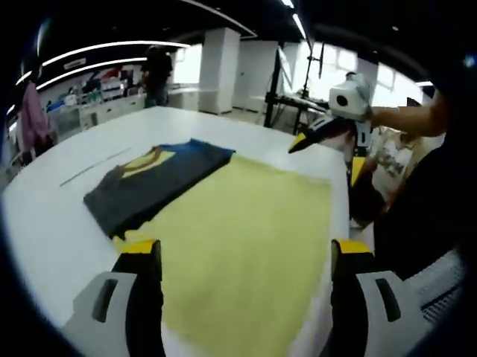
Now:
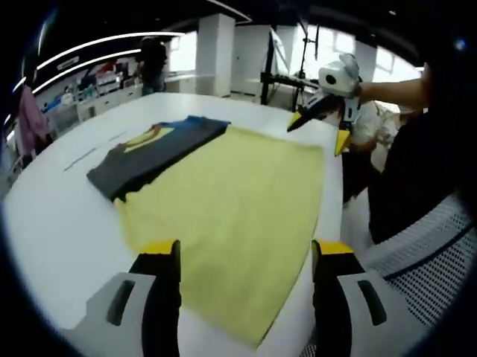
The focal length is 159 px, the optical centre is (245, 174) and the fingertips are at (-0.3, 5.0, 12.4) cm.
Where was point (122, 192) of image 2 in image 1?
[121, 229]
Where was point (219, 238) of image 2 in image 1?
[225, 283]
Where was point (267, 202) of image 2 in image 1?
[274, 248]
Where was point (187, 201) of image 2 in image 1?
[191, 246]
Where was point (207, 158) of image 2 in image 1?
[211, 195]
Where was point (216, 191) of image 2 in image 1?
[221, 235]
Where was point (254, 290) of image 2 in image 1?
[261, 331]
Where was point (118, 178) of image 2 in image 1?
[116, 211]
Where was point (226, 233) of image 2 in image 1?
[232, 279]
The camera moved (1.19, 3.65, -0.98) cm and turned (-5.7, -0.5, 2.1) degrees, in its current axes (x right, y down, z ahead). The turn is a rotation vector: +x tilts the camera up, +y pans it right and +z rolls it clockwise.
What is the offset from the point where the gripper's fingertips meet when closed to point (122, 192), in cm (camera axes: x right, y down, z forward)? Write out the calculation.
In image 1: (121, 229)
Lens distortion: too large to triangulate
Estimated depth ≈ 17.6 cm
Right of the camera ≈ -17.6 cm
Down from the camera ≈ 2.5 cm
From the fingertips = (right, down, depth) − fingertips = (-17.6, 2.5, 17.6) − (-0.3, 5.0, 12.4) = (-17.3, -2.5, 5.2) cm
Between the fingers? no
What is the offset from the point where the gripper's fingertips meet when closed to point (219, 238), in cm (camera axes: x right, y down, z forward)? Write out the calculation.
In image 1: (225, 283)
Lens distortion: too large to triangulate
Estimated depth ≈ 15.5 cm
Right of the camera ≈ -2.7 cm
Down from the camera ≈ 6.7 cm
From the fingertips = (right, down, depth) − fingertips = (-2.7, 6.7, 15.5) − (-0.3, 5.0, 12.4) = (-2.4, 1.7, 3.1) cm
Between the fingers? no
